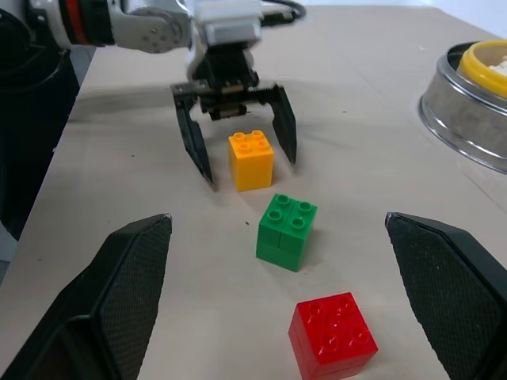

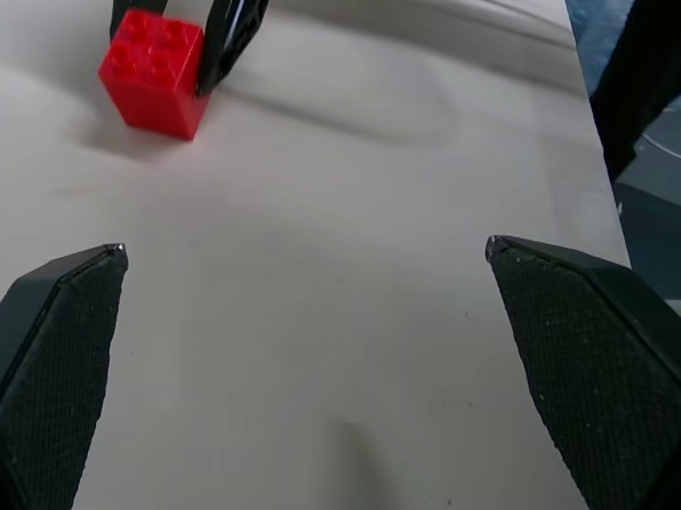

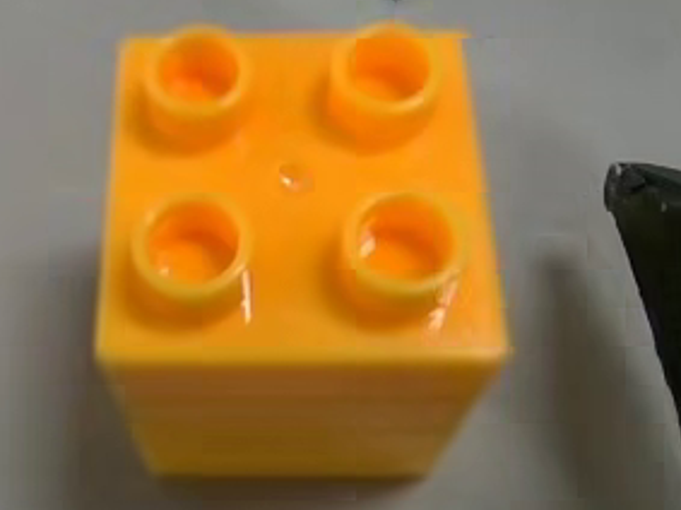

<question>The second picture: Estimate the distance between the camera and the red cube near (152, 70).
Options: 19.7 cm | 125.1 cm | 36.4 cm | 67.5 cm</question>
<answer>19.7 cm</answer>
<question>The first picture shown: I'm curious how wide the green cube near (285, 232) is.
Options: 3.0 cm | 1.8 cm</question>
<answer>3.0 cm</answer>
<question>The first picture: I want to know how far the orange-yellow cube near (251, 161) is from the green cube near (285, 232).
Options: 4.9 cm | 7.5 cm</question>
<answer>7.5 cm</answer>
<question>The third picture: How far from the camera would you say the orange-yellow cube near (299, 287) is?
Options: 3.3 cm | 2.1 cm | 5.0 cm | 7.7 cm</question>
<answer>7.7 cm</answer>
